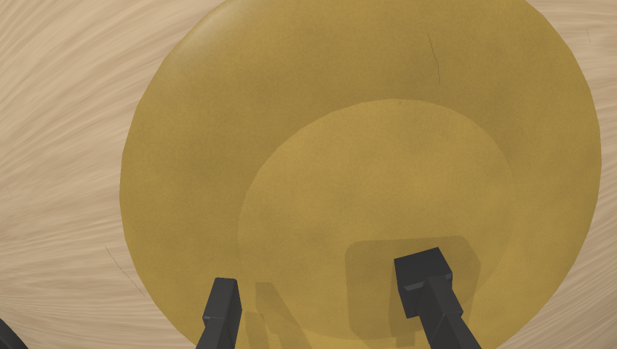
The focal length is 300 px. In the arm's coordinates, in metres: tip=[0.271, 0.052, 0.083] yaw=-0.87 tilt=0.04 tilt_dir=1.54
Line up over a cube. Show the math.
Cube: pixel (417, 275)
Going straight down, the gripper lands at: (330, 260)
Offset right in the picture ≈ 0.031 m
Offset up in the picture ≈ 0.004 m
Picture right, in the arm's axes = (cos(yaw), sin(yaw)) = (cos(-0.87), sin(-0.87)) = (0.645, -0.764)
Picture up, in the arm's axes = (-sin(yaw), cos(yaw)) = (0.764, 0.645)
Move = offset right × picture right + offset up × picture up = 0.031 × (0.645, -0.764) + 0.004 × (0.764, 0.645) = (0.023, -0.021) m
New position = tip + move = (0.271, 0.052) + (0.023, -0.021) = (0.294, 0.031) m
Length of the move = √(0.023² + (-0.021)²) = 0.031 m
Lined up before the move (within 0.02 m)? 0.031 ≥ 0.02, so no
